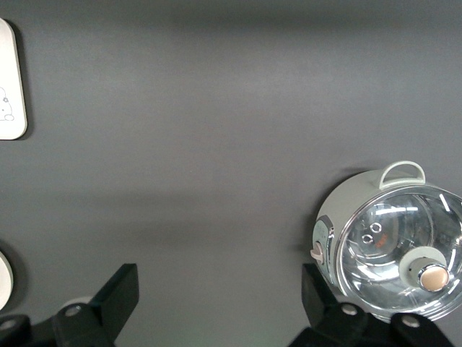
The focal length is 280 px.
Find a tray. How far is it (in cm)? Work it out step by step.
Position in the image: (11, 87)
Edge pixels: (13, 32), (13, 139)
Size in pixels = 139 − 32 = 107 px
Actual size ≈ 19.8 cm
Distance from the camera = focal length × actual size / size in pixels = 280 × 19.8 / 107 = 51.8 cm
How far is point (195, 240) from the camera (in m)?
0.59
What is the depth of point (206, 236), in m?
0.59
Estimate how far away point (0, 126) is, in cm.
54.1
